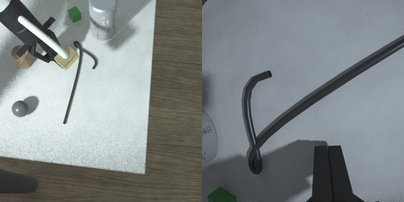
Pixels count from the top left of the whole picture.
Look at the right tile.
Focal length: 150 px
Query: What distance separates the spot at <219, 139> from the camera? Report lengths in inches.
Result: roughly 5.7 in
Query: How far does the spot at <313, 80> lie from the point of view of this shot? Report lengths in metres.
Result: roughly 0.114 m
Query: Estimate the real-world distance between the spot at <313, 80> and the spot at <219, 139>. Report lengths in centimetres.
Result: roughly 11.7 cm
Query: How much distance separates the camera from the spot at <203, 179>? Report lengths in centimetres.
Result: roughly 16.5 cm
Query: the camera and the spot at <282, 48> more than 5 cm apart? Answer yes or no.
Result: yes
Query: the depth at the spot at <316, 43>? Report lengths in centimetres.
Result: roughly 11.1 cm
